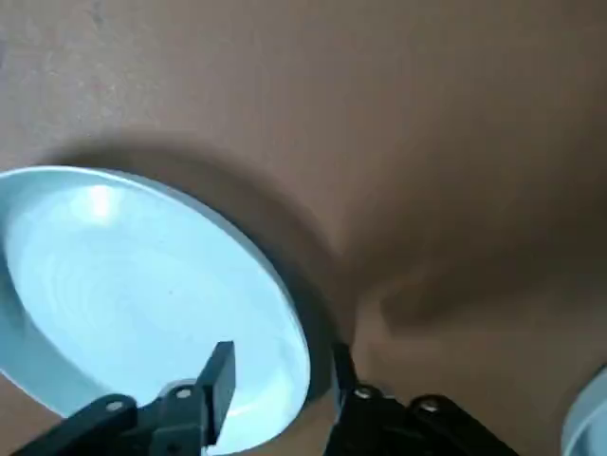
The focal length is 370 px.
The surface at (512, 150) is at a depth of 12 centimetres.
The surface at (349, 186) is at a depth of 14 centimetres.
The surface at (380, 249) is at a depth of 15 centimetres.
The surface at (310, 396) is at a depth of 20 centimetres.
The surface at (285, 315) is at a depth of 17 centimetres.
